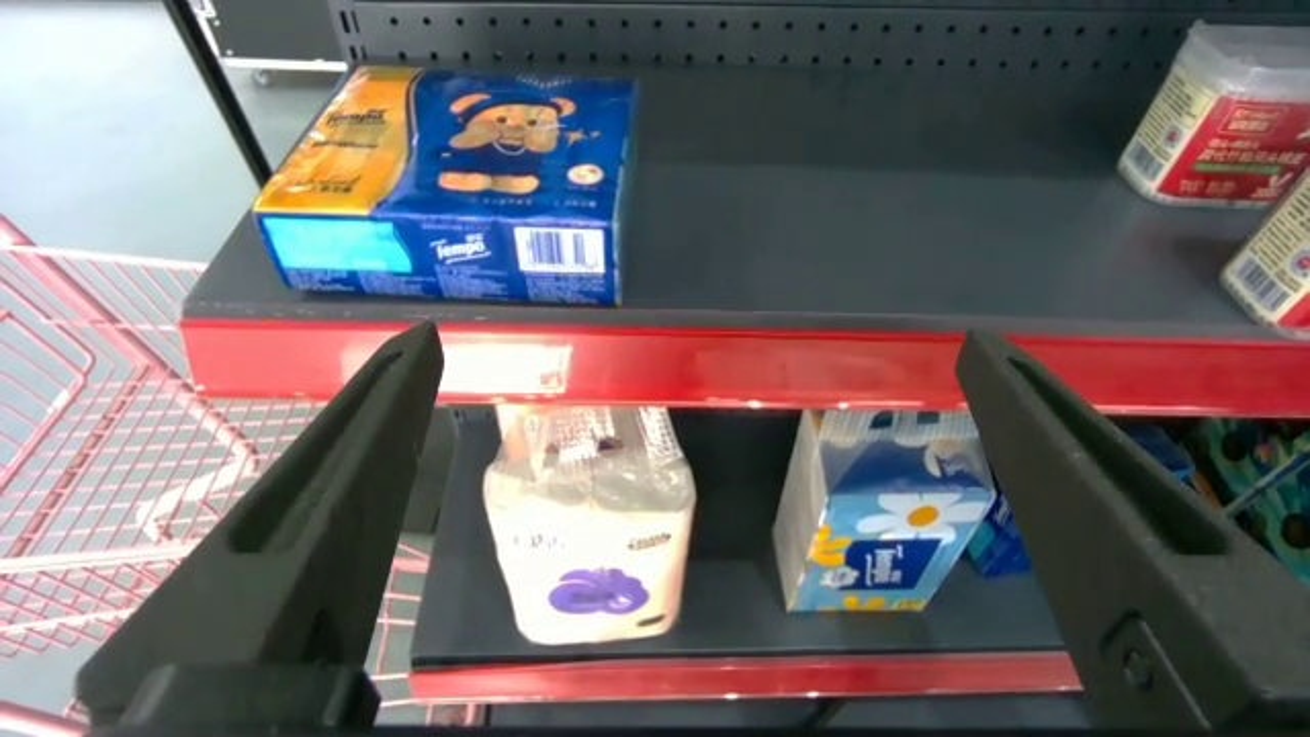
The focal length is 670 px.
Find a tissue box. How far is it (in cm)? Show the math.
Pixel: (443, 193)
Edges: (274, 175), (620, 193)
Size in the image = √((620 - 274)² + (193 - 175)²) = 346 px
Actual size ≈ 16.7 cm
Depth = focal length × actual size / size in the image = 670 × 16.7 / 346 = 32.3 cm
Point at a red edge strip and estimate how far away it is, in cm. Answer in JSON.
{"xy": [848, 676], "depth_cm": 67.9}
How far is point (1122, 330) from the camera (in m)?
0.334
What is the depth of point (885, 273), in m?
0.369
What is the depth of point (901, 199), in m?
0.413
